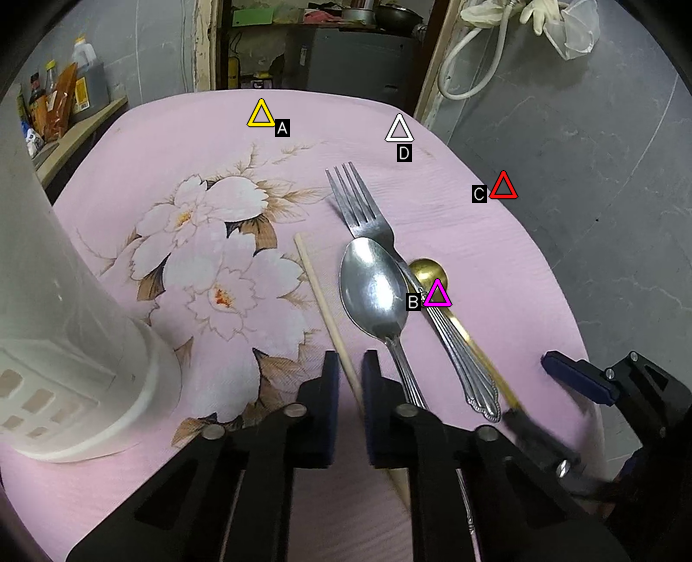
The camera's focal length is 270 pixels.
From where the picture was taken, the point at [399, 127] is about 28.2 cm away.
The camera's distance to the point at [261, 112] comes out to 24.8 cm.
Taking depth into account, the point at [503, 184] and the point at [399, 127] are 57.5 cm apart.
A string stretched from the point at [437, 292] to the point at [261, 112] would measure 27.9 cm.
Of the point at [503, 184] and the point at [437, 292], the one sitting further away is the point at [503, 184].
